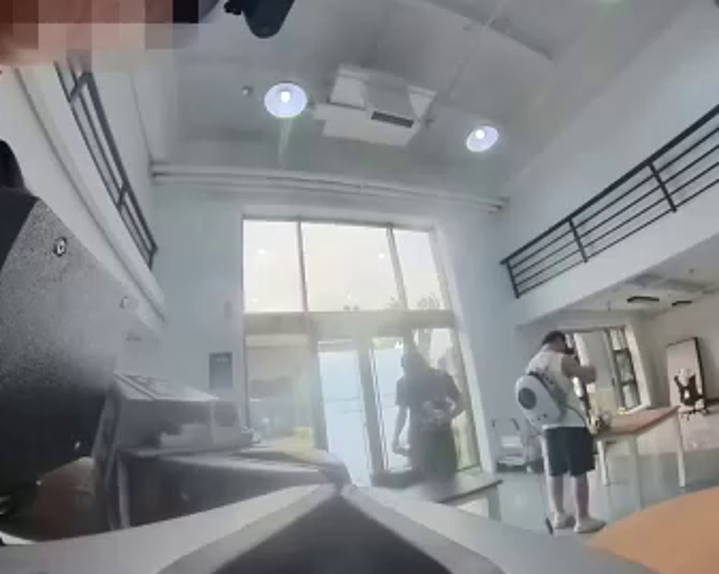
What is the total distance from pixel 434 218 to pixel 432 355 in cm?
303.1

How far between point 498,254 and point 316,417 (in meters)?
5.403

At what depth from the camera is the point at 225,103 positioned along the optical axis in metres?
4.988

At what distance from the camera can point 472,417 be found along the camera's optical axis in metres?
5.769

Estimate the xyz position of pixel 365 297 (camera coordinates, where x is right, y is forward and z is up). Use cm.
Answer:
(12.3, 610.7, -20.0)

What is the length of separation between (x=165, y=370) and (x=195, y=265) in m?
1.747

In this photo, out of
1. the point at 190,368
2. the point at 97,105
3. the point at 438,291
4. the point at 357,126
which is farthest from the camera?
the point at 438,291

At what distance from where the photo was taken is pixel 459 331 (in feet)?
20.672

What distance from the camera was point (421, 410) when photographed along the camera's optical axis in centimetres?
293.1

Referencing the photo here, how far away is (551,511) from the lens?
2735 mm

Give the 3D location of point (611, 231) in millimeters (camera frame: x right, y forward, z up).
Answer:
(4327, 4792, 1029)

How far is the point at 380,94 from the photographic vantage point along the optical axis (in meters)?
4.771

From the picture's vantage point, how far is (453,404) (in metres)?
3.003

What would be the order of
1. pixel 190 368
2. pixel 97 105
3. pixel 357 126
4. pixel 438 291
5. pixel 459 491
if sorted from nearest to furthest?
1. pixel 459 491
2. pixel 97 105
3. pixel 190 368
4. pixel 357 126
5. pixel 438 291

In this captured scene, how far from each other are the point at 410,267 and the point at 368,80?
3.658 m

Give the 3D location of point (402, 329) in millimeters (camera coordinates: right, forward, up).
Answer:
(824, 6112, -814)

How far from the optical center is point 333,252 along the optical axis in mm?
6258

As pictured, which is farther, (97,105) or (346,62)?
(346,62)

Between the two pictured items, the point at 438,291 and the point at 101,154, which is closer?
the point at 101,154

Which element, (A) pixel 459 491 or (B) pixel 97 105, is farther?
(B) pixel 97 105

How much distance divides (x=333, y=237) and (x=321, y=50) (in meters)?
3.370

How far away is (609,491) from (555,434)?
5.427 feet

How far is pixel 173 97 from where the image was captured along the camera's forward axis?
4.581 metres
